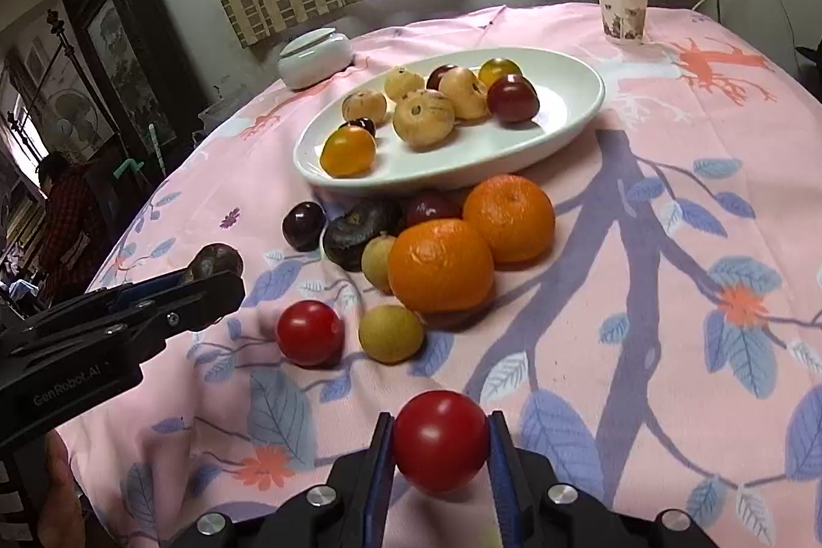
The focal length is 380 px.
If you index the photo as a matrix with rows counted from the top, does the white jar at column 319, row 53 sit in an earlier row than the red tomato at column 440, row 438?
Yes.
If objects in the photo were listed from top to bottom, which of the white jar at column 319, row 53 or the red tomato at column 440, row 438 would come later?
The red tomato.
If the red tomato at column 440, row 438 and the white jar at column 319, row 53 were slid sideways until both sat on one line of sight from the camera, which would be hidden behind the other, the red tomato at column 440, row 438 or the white jar at column 319, row 53?
The white jar.
